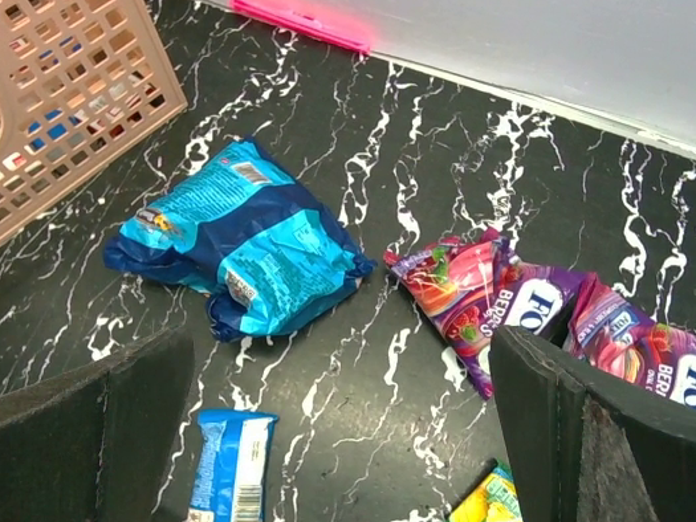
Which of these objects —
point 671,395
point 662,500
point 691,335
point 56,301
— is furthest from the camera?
point 56,301

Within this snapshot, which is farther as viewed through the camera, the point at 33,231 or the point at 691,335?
the point at 33,231

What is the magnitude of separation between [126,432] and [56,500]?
0.081 ft

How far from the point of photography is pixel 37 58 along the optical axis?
394 millimetres

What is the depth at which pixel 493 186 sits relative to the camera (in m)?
0.514

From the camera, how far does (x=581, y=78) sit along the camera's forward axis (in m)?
0.527

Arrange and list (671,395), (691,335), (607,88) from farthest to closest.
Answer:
(607,88) → (691,335) → (671,395)

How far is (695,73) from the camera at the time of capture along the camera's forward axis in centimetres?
47.8

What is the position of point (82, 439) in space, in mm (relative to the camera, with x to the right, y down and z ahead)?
(-45, 31, 90)

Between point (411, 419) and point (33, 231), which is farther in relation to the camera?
point (33, 231)

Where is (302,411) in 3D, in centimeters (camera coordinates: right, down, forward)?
(-3.8, 12.6, 43.6)

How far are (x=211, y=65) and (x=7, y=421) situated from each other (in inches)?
21.36

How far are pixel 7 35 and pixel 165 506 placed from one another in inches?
14.17

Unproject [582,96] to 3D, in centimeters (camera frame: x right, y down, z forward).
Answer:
(24.8, -17.4, 54.1)

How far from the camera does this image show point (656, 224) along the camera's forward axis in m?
0.502

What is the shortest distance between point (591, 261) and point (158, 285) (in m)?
0.403

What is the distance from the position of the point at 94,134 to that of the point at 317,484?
35.9 centimetres

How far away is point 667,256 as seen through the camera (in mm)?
490

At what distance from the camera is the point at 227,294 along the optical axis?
0.419 meters

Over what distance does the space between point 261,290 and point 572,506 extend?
0.322 metres

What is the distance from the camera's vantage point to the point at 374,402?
0.439 metres

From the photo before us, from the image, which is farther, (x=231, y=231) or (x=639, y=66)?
(x=639, y=66)

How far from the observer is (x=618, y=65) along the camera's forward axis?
50.0cm
